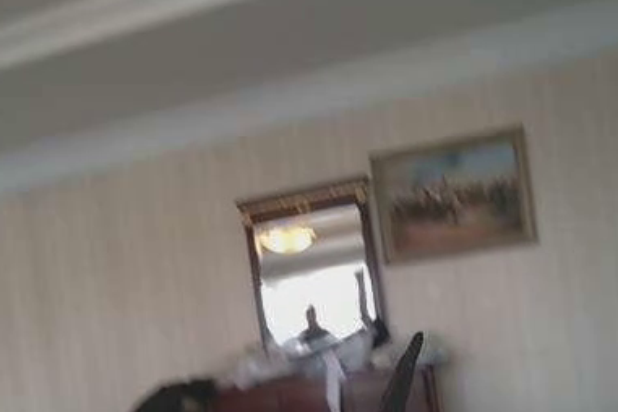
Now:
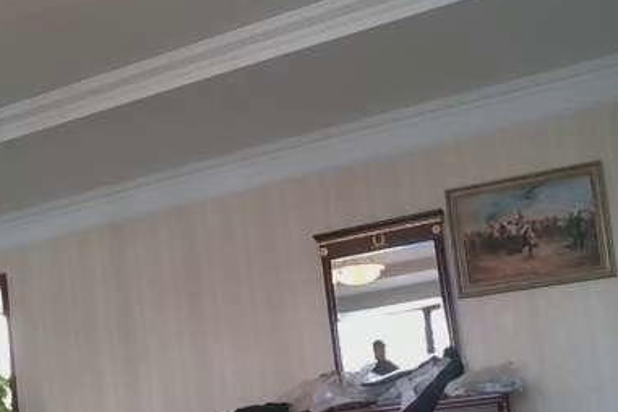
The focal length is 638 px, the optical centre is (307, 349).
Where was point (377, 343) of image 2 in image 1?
[309, 310]
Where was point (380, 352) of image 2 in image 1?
[312, 319]
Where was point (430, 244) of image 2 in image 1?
[355, 210]
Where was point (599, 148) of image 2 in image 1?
[521, 113]
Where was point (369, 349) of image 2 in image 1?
[300, 318]
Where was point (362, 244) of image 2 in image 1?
[285, 210]
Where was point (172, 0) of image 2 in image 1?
out of view
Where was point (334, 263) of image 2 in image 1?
[257, 230]
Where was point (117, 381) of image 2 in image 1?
[35, 358]
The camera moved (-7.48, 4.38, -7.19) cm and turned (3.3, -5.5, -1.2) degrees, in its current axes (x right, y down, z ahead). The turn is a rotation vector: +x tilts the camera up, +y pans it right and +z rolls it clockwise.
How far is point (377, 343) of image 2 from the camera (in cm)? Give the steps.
Same point in image 1: (309, 310)
Lens distortion: small
Corrected for the turn = (309, 310) rotated by (-3.3, 5.5, 1.2) degrees = (371, 347)
Parallax in x = 371 - 377 = -6 px, too small to triangulate
Estimated depth: about 365.1 cm
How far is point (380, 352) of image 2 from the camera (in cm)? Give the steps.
Same point in image 1: (312, 319)
Lens distortion: small
Corrected for the turn = (312, 319) rotated by (-3.3, 5.5, 1.2) degrees = (374, 356)
Parallax in x = 374 - 380 = -6 px, too small to triangulate
Estimated depth: about 364.3 cm
